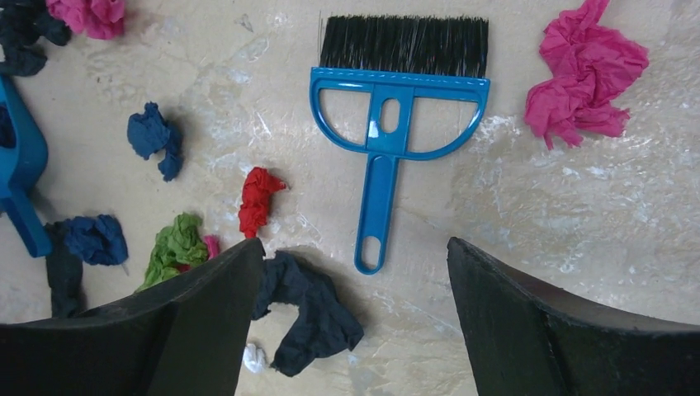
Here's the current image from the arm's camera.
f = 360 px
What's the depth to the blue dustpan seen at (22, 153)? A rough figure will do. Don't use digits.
thirty-two centimetres
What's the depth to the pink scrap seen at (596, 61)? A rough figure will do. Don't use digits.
sixteen centimetres
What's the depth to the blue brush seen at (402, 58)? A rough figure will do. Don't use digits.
twenty-one centimetres
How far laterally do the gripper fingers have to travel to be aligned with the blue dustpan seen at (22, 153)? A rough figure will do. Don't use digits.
thirty centimetres left
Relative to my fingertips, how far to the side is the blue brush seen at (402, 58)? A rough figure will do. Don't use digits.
three centimetres right
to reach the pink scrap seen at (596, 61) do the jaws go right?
yes
